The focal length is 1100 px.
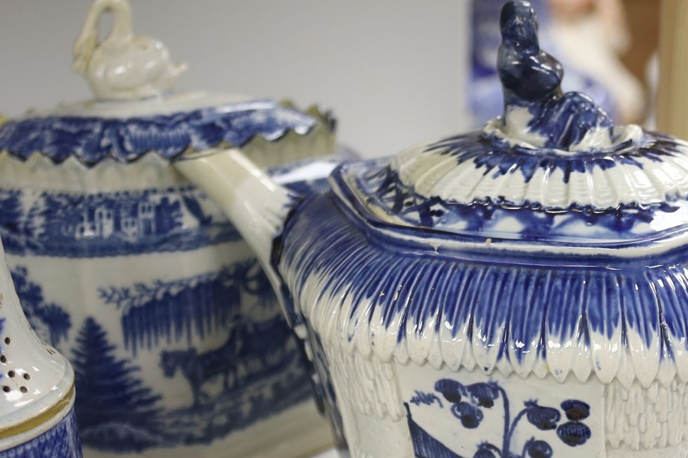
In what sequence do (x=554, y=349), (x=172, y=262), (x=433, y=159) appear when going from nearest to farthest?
(x=554, y=349) → (x=433, y=159) → (x=172, y=262)

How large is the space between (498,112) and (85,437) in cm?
125

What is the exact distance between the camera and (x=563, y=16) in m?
2.46

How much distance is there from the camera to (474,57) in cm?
202

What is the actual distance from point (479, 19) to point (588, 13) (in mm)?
628

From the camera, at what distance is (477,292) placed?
56cm

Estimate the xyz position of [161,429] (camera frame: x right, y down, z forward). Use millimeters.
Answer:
(-129, 144, 803)

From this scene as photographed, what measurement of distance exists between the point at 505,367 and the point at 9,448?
243 millimetres

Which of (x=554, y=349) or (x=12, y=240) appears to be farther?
(x=12, y=240)

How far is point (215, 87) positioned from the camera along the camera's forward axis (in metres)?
1.24

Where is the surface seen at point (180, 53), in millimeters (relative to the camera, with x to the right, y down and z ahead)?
(-169, -184, 1225)

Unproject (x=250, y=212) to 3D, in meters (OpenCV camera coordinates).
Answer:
(-0.06, -0.01, 0.72)

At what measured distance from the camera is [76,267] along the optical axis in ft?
2.48

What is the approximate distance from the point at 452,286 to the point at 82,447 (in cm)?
36

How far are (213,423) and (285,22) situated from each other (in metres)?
0.56

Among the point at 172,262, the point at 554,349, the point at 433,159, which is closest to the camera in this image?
the point at 554,349

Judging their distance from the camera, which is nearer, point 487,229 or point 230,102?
point 487,229

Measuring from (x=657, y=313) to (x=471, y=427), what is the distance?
0.12m

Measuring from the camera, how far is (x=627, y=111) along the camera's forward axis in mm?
2399

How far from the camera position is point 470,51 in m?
2.02

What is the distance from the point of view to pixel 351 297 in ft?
1.95

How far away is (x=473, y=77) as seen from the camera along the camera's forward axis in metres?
2.00
